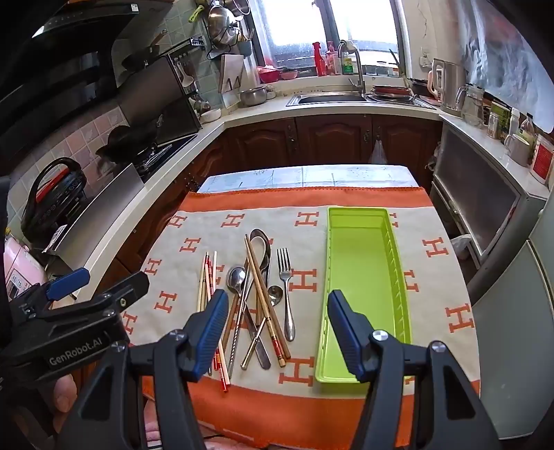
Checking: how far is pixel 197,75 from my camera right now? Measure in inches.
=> 32.9in
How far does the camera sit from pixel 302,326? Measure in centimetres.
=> 28.0cm
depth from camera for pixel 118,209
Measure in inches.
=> 17.7in
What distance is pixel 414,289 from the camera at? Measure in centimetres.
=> 27.8cm
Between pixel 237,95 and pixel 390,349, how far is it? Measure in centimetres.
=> 137.6cm
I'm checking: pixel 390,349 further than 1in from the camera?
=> yes
